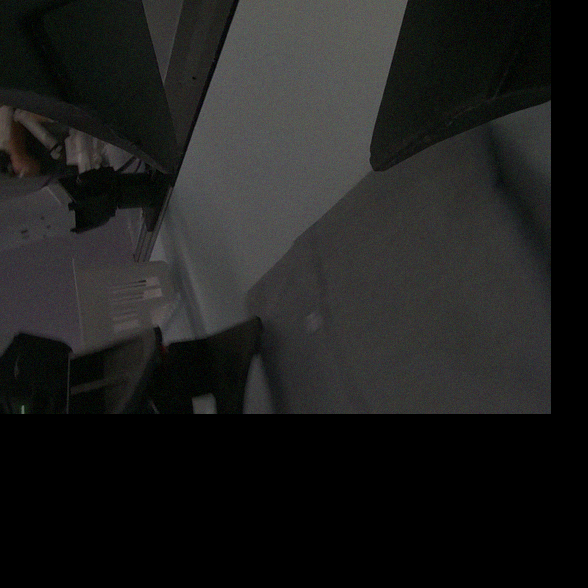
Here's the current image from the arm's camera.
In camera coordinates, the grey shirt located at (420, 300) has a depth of 0.165 m.
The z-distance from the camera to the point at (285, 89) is 0.262 m.
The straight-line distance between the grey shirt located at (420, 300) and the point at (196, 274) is 0.353 m.
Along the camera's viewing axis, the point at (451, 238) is 0.151 m out.
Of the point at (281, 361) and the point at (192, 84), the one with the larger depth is the point at (192, 84).
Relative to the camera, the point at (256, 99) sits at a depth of 0.300 m.
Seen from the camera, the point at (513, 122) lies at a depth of 0.128 m.
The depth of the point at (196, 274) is 0.464 m.
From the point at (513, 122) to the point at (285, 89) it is 0.169 m.
